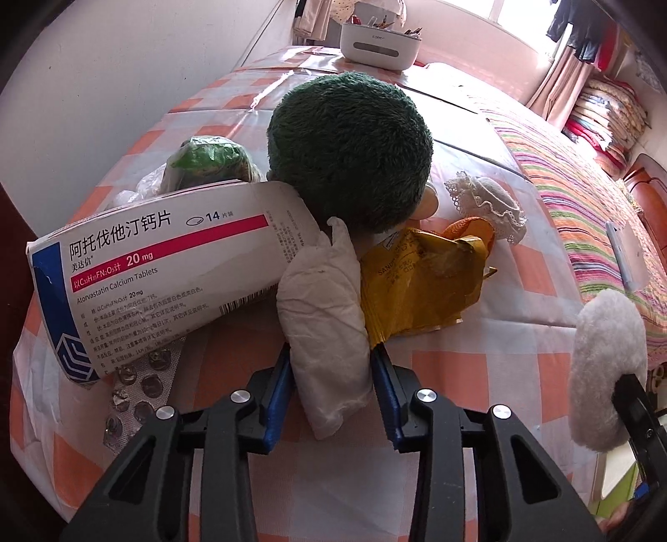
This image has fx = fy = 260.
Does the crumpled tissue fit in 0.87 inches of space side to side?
nope

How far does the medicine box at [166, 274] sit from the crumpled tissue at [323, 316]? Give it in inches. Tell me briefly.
2.7 inches

